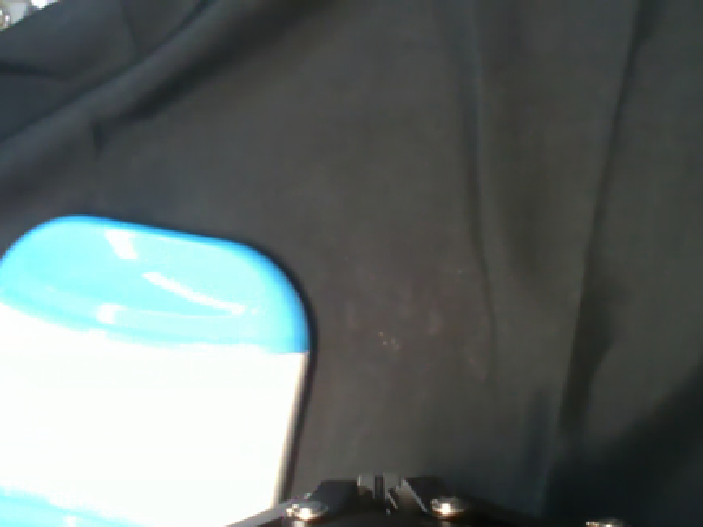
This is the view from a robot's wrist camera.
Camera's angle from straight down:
15°
